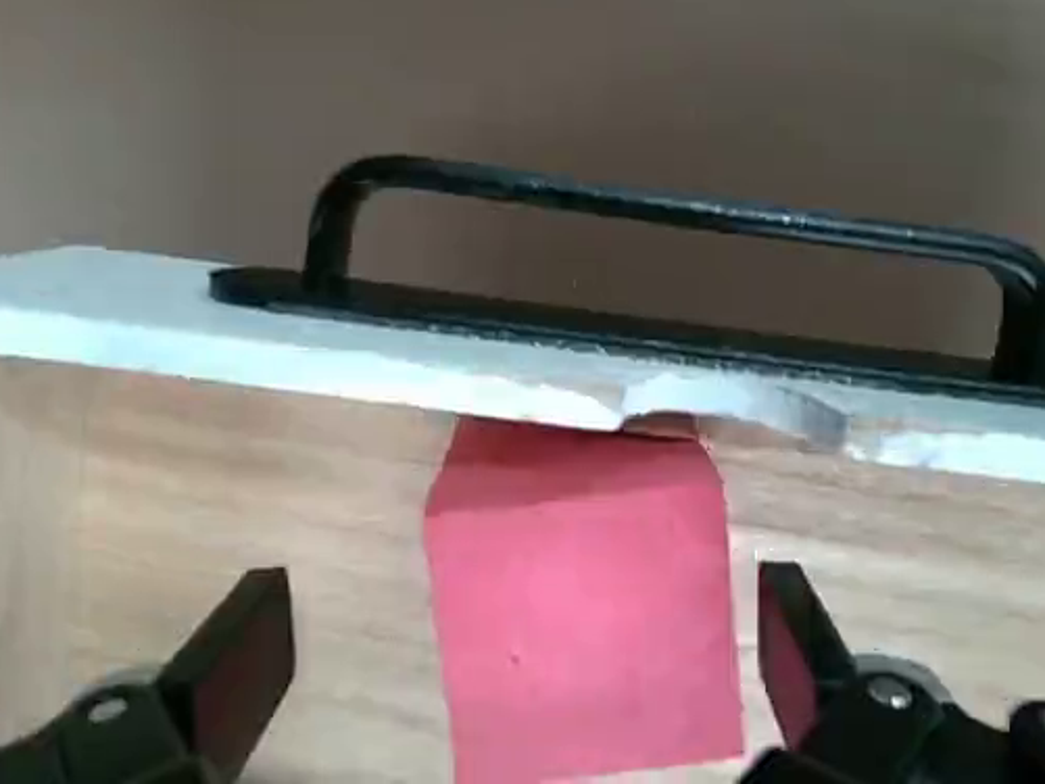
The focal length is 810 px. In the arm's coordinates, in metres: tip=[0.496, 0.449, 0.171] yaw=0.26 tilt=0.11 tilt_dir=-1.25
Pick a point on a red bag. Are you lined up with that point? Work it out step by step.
Red bag: pixel (578, 595)
Going straight down, the gripper lands at: (532, 568)
Error right in the picture ≈ 0.009 m
Error up in the picture ≈ -0.006 m
Picture right, in the arm's axes = (cos(yaw), sin(yaw)) = (cos(0.26), sin(0.26)) = (0.966, 0.257)
Picture up, in the arm's axes = (-sin(yaw), cos(yaw)) = (-0.257, 0.966)
Move = error right × picture right + error up × picture up = 0.009 × (0.966, 0.257) + (-0.006) × (-0.257, 0.966) = (0.010, -0.003) m
New position = tip + move = (0.496, 0.449) + (0.010, -0.003) = (0.506, 0.446) m
Length of the move = √(0.010² + (-0.003)²) = 0.010 m
Lined up (within 0.02 m)? 0.010 < 0.02, so yes
